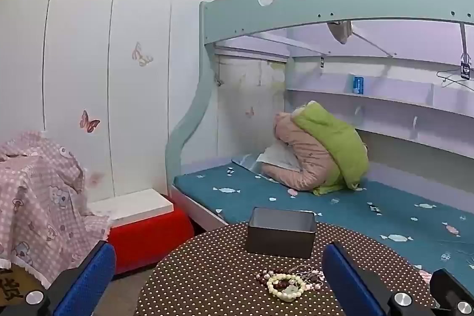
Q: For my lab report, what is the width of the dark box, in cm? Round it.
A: 14
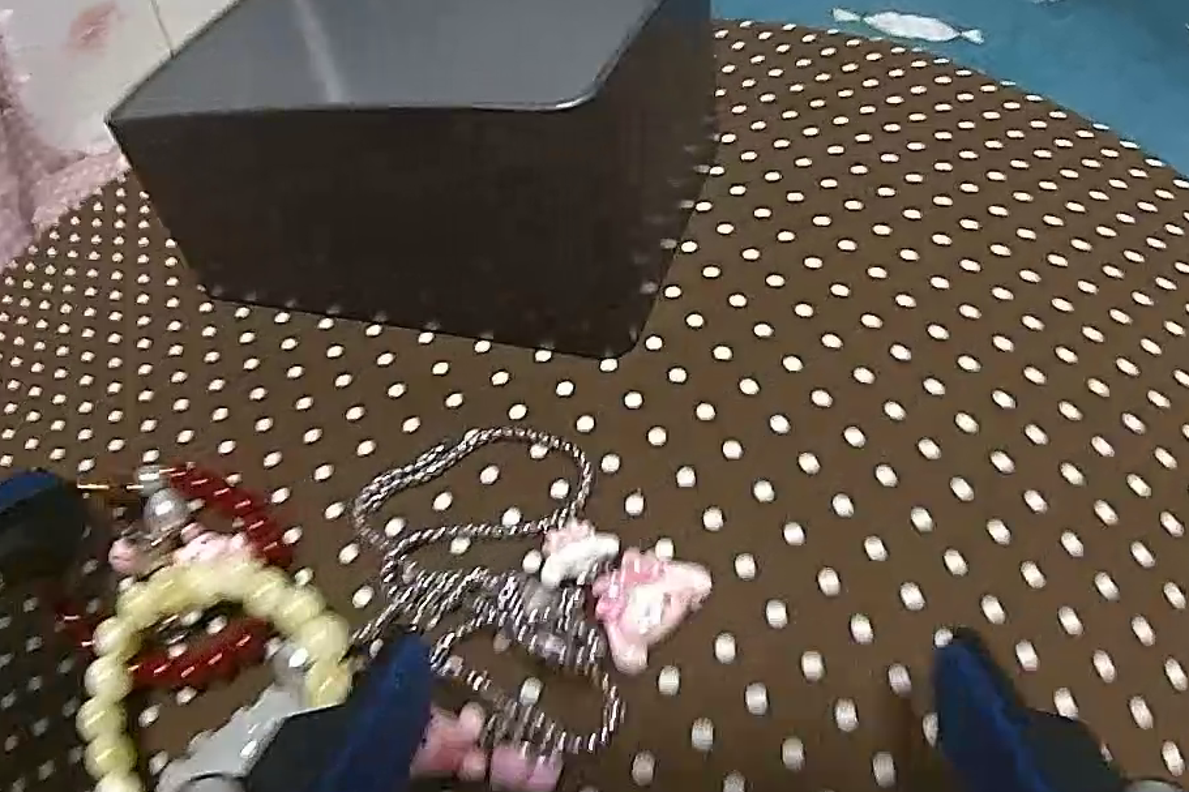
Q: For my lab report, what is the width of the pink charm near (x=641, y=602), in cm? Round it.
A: 2
